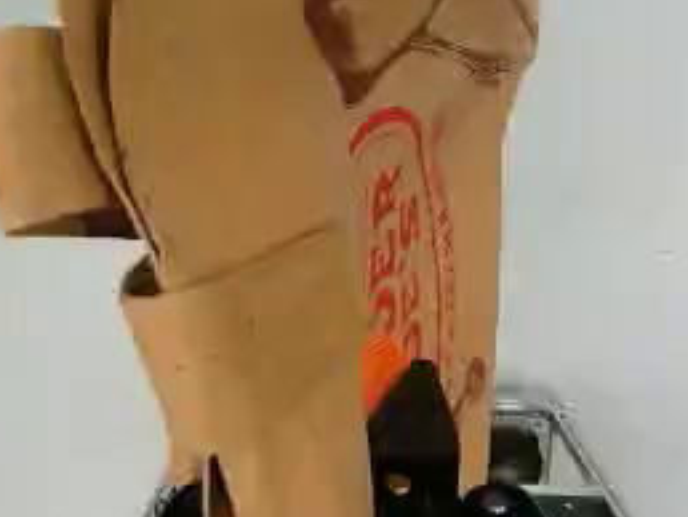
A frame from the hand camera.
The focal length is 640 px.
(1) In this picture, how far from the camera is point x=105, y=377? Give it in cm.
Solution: 109.5 centimetres.
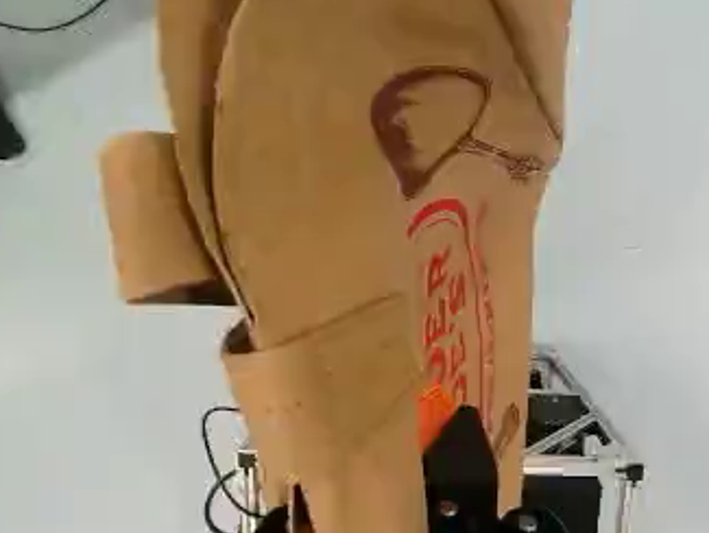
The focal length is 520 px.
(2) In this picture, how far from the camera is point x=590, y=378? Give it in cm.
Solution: 118.7 centimetres.
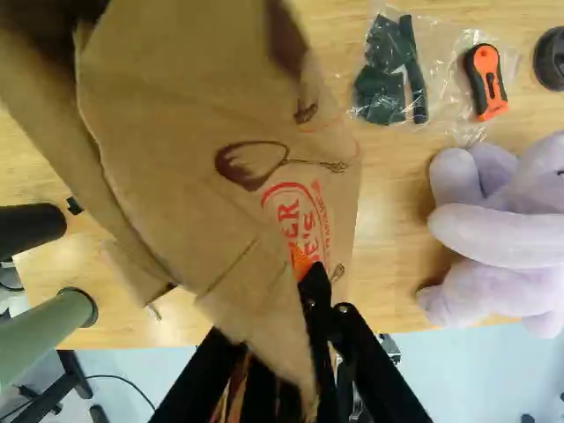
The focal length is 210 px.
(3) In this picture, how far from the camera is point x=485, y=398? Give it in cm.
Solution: 125.5 centimetres.
